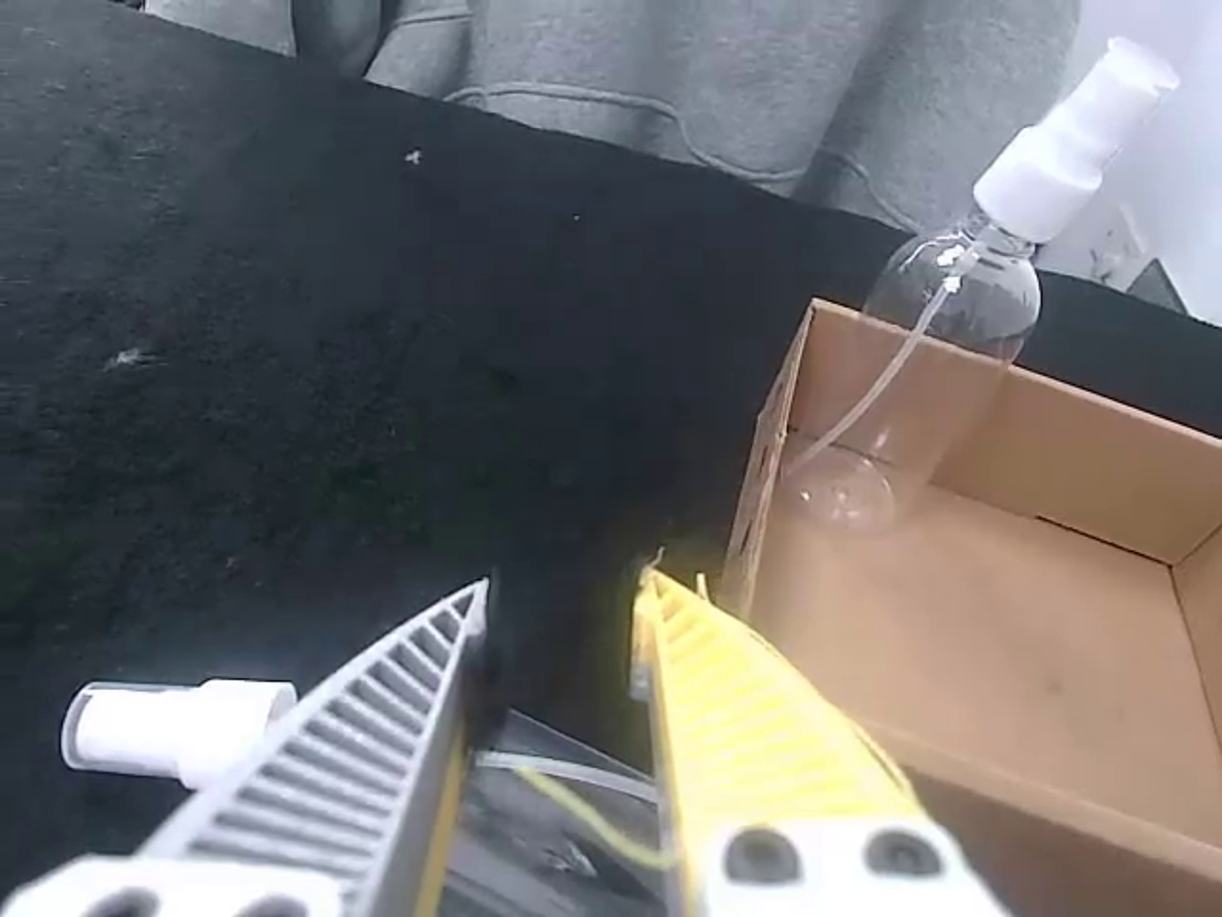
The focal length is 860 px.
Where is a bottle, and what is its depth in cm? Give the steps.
Position in the image: (948, 316)
Edge pixels: (908, 242), (1036, 317)
Apparent span = sqrt((1036 - 908)^2 + (317 - 242)^2) = 148 px
Physical span ≈ 4.0 cm
Distance from the camera = focal length * physical span / apparent span = 860 * 4.0 / 148 = 23.2 cm
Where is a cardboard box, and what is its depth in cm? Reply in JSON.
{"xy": [1024, 639], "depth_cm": 27.0}
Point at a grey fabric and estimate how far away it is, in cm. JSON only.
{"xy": [867, 106], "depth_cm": 60.5}
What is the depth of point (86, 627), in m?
0.227
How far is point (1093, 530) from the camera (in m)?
0.303
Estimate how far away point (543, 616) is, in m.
0.253
